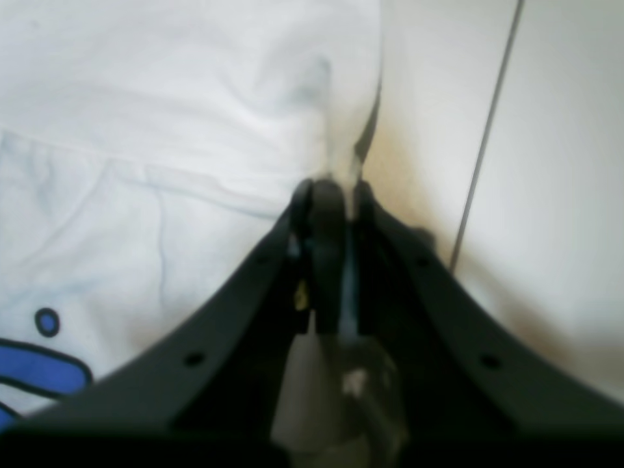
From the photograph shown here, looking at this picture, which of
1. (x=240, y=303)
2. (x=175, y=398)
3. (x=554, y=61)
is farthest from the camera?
(x=554, y=61)

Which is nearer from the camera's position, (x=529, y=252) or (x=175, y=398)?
(x=175, y=398)

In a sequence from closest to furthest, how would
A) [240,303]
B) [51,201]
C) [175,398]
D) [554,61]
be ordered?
[175,398] < [240,303] < [554,61] < [51,201]

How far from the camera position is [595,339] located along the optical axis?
10.6 centimetres

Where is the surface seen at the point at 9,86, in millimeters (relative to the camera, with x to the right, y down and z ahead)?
(-120, -59, 150)

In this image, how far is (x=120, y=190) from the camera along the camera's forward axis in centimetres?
14.1

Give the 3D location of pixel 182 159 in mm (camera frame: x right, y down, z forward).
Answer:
(-47, -27, 135)

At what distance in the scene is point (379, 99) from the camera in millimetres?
116

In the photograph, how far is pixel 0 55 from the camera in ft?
0.49

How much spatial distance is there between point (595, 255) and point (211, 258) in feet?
0.42

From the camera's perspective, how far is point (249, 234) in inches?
4.83

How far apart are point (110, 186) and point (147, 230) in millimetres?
22

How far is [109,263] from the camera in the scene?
0.14 meters

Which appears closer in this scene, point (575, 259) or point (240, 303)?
point (240, 303)

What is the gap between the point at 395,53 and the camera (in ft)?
0.38

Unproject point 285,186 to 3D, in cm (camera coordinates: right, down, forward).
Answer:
(-0.8, -1.6, 11.8)

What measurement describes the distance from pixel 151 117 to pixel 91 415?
114 mm

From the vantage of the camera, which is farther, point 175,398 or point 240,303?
point 240,303

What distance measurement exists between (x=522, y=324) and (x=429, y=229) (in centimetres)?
4.3

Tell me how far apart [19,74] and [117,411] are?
159 millimetres

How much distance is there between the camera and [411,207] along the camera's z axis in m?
0.12

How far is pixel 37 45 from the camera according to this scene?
14.6 cm

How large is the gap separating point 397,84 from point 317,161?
3.7 cm
